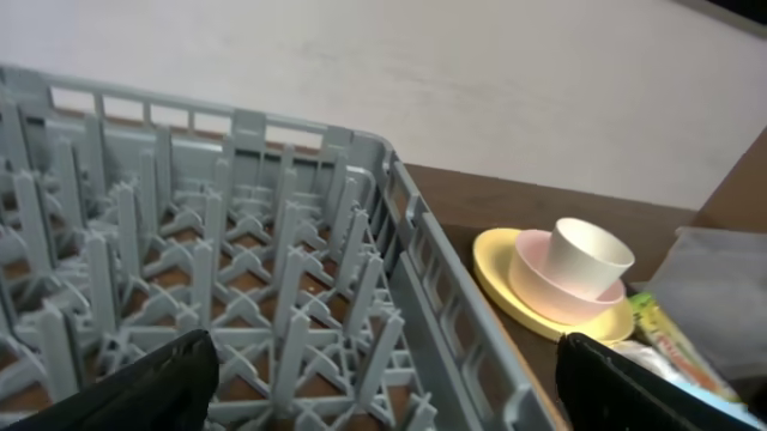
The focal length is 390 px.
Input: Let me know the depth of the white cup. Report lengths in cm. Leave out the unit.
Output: 36.4
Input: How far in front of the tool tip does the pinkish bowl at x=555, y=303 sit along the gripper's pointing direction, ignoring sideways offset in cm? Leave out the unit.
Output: 24.0
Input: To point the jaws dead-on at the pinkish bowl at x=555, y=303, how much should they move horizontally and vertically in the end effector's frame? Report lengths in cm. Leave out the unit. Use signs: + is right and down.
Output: [+16.9, +17.7]
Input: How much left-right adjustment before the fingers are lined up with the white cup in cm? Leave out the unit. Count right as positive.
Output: +18.9
